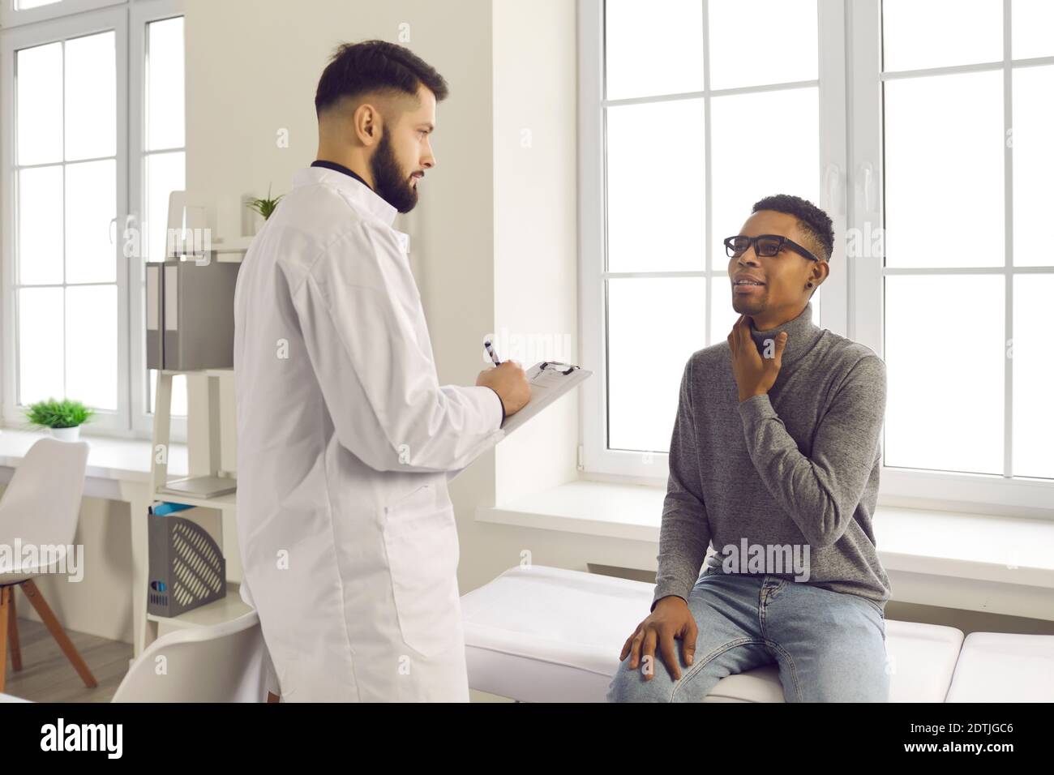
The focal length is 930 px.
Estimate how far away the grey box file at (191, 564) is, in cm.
266.6
